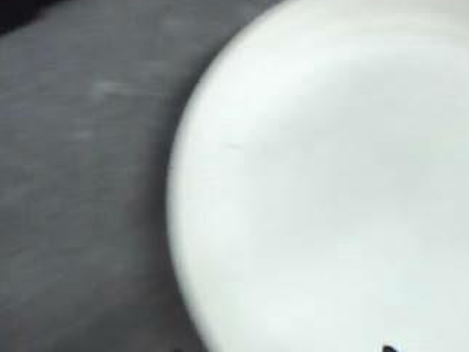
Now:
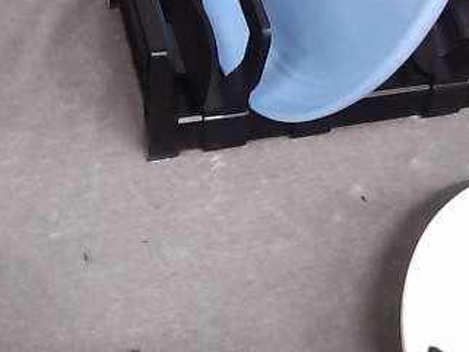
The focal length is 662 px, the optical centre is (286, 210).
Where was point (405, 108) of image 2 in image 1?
out of view
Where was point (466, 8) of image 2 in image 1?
out of view
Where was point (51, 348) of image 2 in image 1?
out of view
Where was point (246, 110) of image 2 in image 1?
out of view
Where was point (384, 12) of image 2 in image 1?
out of view
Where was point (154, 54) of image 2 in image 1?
out of view
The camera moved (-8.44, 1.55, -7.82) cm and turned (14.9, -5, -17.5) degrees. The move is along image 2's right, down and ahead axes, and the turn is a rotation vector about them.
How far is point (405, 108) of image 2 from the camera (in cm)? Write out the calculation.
Match in image 1: out of view, so can't triangulate
Depth ≈ 38.7 cm
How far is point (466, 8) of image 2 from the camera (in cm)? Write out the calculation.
Match in image 1: out of view, so can't triangulate
Depth ≈ 39.9 cm
